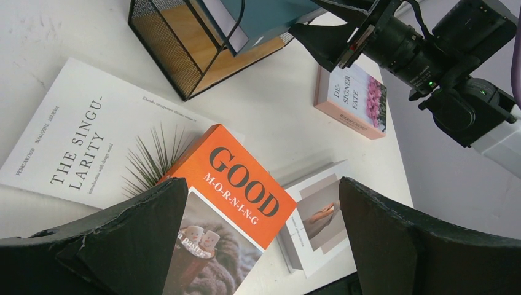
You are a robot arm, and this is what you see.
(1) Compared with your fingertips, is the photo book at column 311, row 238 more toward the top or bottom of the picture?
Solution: Bottom
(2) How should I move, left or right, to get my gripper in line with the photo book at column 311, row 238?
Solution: Right
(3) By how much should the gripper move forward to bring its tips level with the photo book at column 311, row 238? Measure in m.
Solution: ~0.108 m
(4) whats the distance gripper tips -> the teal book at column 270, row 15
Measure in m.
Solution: ~0.259 m
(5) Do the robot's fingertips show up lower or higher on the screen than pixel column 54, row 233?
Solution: Higher
